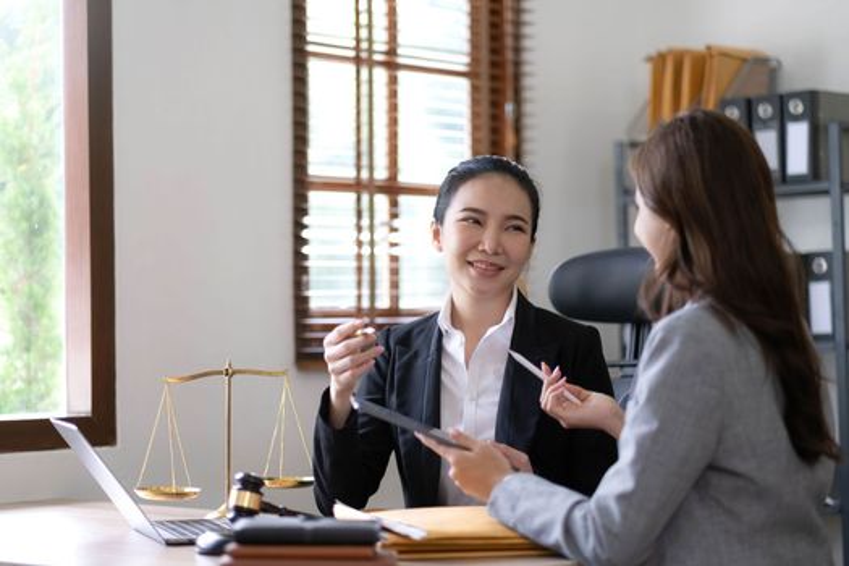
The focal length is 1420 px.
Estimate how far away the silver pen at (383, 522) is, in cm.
207.4
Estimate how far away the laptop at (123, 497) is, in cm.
247.3
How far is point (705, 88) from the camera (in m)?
4.328
